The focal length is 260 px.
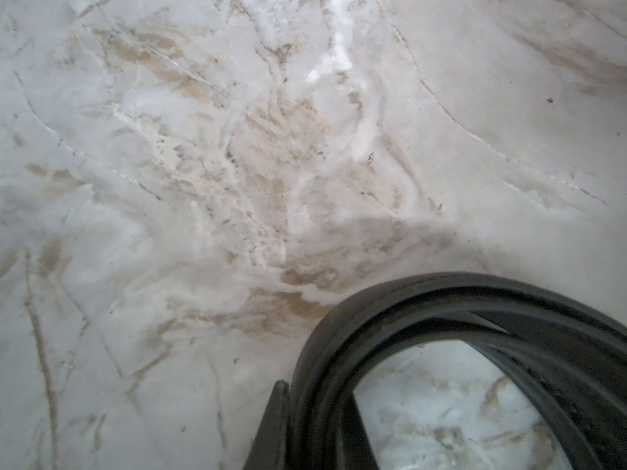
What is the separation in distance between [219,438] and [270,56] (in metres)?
0.158

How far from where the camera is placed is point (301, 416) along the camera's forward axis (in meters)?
0.075

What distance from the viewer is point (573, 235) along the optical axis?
4.77 inches

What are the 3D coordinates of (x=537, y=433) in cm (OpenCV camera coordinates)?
(8.2, 6.8, 9.9)

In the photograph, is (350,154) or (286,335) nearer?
(286,335)

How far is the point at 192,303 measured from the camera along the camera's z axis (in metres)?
0.101

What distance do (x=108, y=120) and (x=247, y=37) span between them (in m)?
0.078

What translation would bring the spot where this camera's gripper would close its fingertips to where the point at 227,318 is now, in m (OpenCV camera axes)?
(-0.028, -0.023, 0.007)

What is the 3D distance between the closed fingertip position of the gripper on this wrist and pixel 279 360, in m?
0.013

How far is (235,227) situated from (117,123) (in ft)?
0.240

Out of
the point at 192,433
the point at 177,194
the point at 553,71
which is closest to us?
the point at 192,433

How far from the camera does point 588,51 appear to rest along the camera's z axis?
0.150 meters

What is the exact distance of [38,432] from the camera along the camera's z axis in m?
0.085

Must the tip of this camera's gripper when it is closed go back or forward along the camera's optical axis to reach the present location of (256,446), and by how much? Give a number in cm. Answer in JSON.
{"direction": "back", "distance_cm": 2.9}

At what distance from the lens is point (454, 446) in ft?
0.313

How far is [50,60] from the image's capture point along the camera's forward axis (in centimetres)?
12.4

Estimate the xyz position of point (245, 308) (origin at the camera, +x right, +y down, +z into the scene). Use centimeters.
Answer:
(-2.7, 2.7, 10.2)

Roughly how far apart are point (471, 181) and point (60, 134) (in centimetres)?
18.6

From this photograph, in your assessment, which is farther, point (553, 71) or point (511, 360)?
point (553, 71)

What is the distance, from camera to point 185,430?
89 mm

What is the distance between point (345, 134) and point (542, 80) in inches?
4.14

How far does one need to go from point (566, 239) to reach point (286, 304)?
0.403 ft

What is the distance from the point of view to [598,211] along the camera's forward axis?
0.411 feet

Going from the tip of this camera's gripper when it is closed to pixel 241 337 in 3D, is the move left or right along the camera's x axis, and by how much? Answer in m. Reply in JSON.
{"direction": "left", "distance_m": 0.022}

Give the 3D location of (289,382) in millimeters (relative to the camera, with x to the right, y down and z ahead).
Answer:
(-9, 51, 95)

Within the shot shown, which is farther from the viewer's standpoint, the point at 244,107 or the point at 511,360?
the point at 244,107

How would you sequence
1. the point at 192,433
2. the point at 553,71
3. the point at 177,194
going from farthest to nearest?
the point at 553,71
the point at 177,194
the point at 192,433
